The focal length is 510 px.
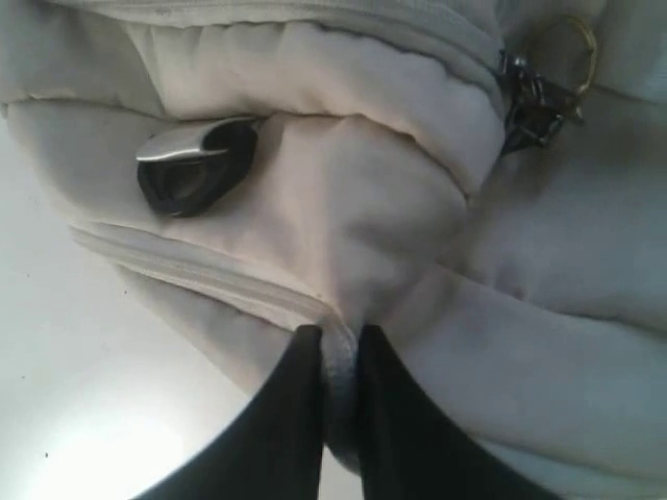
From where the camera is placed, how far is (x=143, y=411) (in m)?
0.40

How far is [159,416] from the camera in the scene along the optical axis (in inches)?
15.38

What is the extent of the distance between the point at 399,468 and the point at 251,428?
2.2cm

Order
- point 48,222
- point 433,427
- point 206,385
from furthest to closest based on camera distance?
point 48,222
point 206,385
point 433,427

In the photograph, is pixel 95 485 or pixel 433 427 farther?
pixel 95 485

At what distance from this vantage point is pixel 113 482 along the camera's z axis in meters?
0.42

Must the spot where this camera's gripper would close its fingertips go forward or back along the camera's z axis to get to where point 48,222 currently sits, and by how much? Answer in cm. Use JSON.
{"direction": "forward", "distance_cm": 33.6}

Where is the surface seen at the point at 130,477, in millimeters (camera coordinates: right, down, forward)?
(-158, 197, 407)

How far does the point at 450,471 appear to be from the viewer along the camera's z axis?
65 millimetres

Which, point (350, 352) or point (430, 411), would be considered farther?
point (350, 352)

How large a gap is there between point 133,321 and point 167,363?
0.150ft

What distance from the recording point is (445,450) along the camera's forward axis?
0.07 m

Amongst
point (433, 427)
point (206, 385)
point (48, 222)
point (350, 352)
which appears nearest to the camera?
point (433, 427)

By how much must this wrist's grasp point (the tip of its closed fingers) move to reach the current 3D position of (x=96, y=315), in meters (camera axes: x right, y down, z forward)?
(-0.196, 0.041, 0.307)

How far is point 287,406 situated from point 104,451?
0.42 meters

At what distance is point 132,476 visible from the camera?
406mm

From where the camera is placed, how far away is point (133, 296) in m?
0.40

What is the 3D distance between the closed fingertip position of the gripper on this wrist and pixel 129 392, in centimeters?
34.4

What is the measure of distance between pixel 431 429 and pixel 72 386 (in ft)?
1.49

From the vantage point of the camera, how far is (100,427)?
427 millimetres

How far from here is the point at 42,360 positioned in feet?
1.54

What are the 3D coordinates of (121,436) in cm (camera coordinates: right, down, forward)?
(-16.8, 16.8, 41.3)

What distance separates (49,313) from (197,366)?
0.18 meters

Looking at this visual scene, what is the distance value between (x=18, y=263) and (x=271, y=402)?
0.49 meters

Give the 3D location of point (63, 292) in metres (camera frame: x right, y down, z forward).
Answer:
(-0.233, 0.057, 0.450)

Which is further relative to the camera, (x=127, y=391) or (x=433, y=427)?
(x=127, y=391)
